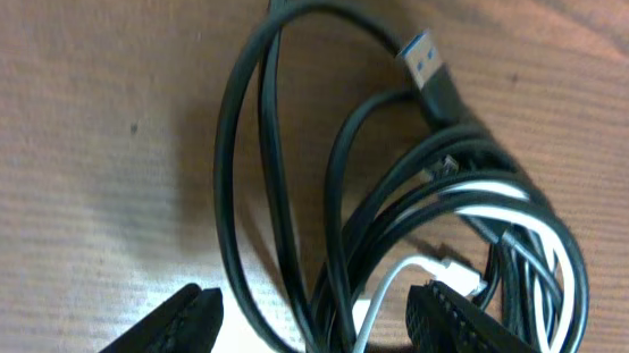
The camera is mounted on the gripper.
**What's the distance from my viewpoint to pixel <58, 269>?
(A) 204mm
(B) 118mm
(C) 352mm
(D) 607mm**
(B)

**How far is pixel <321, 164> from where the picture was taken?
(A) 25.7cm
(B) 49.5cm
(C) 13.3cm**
(C)

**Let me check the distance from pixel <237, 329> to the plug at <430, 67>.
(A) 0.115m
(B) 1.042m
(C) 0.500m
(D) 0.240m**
(A)

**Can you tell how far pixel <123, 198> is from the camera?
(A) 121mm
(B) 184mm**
(A)

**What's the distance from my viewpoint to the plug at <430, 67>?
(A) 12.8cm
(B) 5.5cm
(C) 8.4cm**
(A)

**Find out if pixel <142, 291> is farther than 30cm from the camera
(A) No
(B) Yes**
(A)

